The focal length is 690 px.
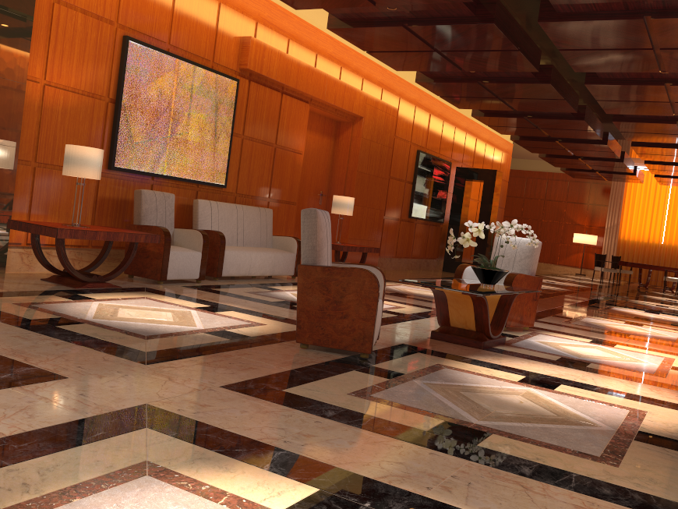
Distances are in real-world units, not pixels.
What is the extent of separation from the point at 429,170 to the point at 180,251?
29.0 feet

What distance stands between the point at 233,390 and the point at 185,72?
572 centimetres

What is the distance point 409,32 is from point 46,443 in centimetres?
711

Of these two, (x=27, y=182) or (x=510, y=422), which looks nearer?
(x=510, y=422)

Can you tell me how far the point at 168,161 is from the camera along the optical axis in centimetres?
818

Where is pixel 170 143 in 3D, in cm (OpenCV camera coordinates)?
(-201, -132, 816)

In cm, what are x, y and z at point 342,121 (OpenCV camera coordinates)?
(6, -236, 1224)

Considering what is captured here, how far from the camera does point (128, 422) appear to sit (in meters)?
2.76

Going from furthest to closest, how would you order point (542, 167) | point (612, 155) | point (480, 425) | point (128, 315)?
point (542, 167) > point (612, 155) > point (128, 315) > point (480, 425)

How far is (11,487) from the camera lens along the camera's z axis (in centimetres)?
204

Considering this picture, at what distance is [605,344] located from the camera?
7050mm

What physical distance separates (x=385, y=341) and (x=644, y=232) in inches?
872

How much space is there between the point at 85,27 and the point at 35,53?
2.20 ft

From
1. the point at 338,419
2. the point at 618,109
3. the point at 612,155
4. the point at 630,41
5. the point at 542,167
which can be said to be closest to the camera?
the point at 338,419

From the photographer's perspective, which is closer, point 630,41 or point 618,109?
point 630,41

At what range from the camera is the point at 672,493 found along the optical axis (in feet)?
9.08

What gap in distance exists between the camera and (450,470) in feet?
8.84

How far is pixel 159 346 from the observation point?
4.21 m

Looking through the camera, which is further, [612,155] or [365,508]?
[612,155]

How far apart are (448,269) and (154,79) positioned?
10.0 m

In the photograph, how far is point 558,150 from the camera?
16969 millimetres

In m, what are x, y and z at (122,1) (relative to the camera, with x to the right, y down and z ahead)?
(-2.32, -2.71, 7.32)

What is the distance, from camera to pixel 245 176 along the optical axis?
9.61 meters
